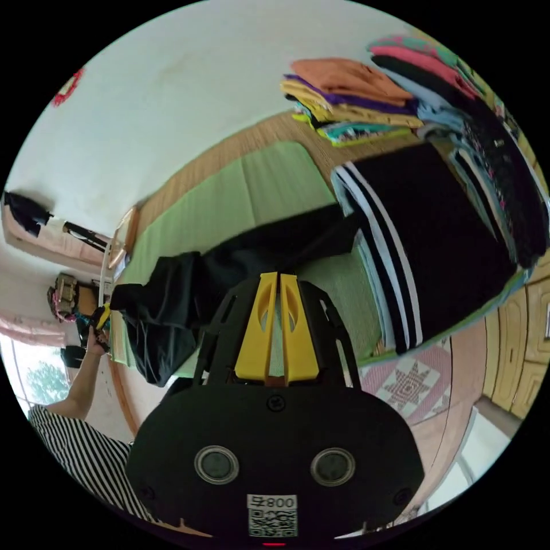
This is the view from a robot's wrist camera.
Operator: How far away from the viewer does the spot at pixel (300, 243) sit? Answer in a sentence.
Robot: The camera is 39.5 cm from the spot at pixel (300, 243).
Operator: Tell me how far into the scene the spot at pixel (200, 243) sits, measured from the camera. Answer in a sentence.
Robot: It's 54.1 cm away.
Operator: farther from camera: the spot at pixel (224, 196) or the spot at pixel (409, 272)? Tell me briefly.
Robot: Farther: the spot at pixel (224, 196)
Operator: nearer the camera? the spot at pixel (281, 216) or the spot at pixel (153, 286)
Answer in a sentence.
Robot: The spot at pixel (281, 216) is nearer the lens.
